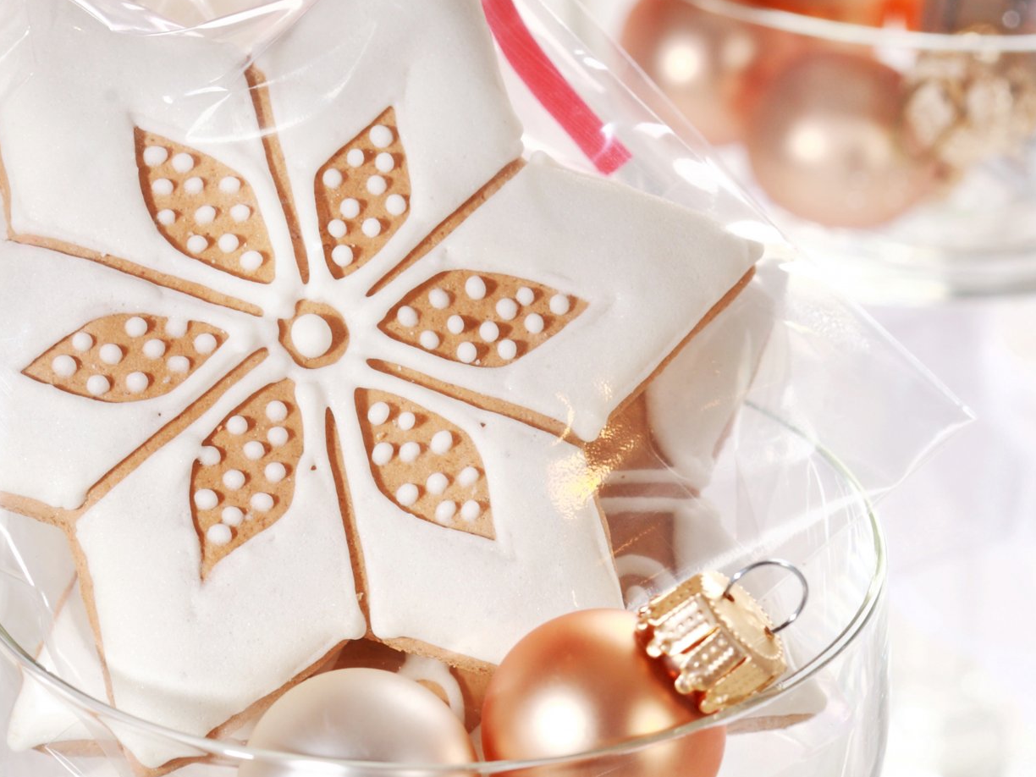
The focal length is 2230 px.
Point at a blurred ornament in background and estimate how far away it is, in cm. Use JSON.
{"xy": [839, 141], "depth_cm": 31.5}
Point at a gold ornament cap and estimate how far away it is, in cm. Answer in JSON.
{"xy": [717, 637], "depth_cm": 21.7}
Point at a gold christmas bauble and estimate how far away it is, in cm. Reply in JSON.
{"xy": [585, 717], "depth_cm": 21.6}
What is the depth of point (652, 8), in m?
0.33
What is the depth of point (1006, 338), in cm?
40.2
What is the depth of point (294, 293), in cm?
24.4
